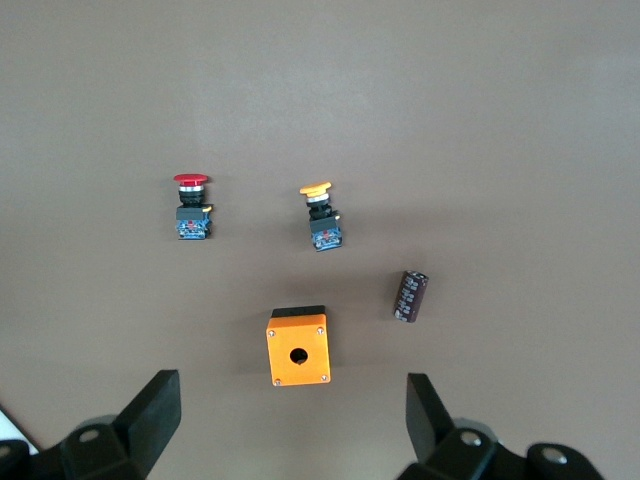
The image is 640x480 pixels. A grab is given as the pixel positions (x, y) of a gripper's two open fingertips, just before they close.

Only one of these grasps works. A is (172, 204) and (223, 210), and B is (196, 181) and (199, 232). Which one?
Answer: A

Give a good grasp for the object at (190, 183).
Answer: [[174, 206], [221, 206]]

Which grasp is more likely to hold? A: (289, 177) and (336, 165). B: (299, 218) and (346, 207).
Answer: B

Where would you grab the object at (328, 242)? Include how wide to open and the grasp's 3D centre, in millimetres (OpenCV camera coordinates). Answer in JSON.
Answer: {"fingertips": [[301, 220], [346, 210]], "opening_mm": 57, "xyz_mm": [1, -33, 485]}

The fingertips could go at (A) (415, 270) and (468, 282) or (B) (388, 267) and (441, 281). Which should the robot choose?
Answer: B

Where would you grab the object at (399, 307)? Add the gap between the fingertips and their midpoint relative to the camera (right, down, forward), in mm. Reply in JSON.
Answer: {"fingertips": [[390, 289], [426, 298]], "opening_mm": 49, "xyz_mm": [113, 68, 508]}

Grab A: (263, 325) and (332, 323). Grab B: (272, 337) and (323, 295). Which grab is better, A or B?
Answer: A

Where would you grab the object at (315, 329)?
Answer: [[265, 346], [335, 340]]

